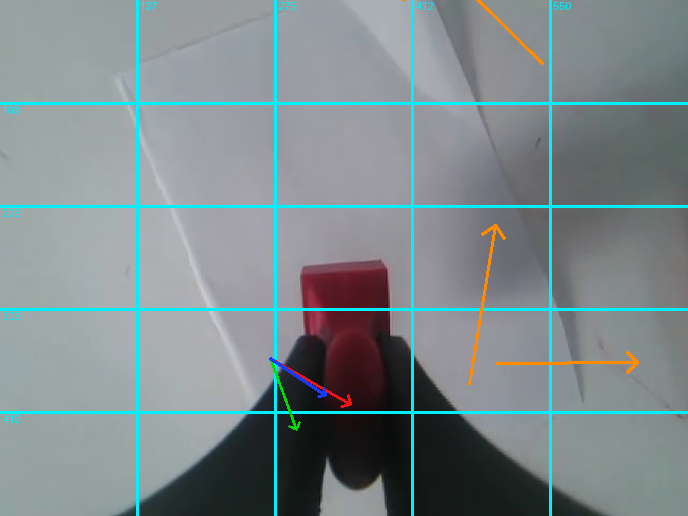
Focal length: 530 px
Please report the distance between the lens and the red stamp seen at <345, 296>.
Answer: approx. 4.5 inches
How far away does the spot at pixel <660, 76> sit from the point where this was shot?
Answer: approx. 6.3 inches
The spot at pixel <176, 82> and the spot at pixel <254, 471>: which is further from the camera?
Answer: the spot at pixel <176, 82>
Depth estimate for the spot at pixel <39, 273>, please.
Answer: approx. 6.7 inches
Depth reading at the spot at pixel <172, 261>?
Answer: approx. 6.6 inches
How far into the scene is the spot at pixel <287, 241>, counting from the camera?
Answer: approx. 6.6 inches
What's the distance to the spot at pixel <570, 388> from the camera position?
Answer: approx. 6.8 inches
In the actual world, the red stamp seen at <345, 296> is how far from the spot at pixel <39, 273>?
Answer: approx. 4.4 inches
